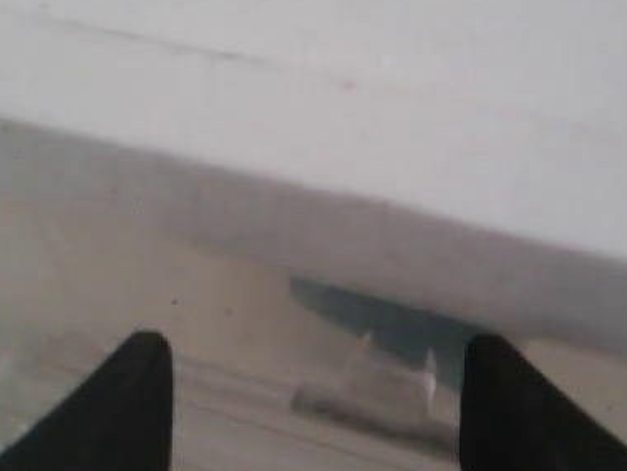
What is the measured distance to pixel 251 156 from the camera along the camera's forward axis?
0.314 feet

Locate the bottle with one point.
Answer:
[362,307]

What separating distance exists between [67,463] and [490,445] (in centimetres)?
5.3

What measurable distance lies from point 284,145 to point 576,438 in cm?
4.6

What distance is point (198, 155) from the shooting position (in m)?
0.097

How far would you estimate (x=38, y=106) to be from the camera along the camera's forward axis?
10.3cm

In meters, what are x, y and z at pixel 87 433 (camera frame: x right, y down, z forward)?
(-0.024, 0.021, 0.089)

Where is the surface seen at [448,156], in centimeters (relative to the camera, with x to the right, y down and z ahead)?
(1.6, -0.9, 9.5)

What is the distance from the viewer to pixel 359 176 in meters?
0.094

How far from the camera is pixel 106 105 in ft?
0.337

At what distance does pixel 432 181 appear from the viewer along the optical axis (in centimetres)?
9.3

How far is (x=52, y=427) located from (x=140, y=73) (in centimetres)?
4.5

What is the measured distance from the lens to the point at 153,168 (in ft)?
0.328

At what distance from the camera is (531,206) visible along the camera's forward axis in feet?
0.296
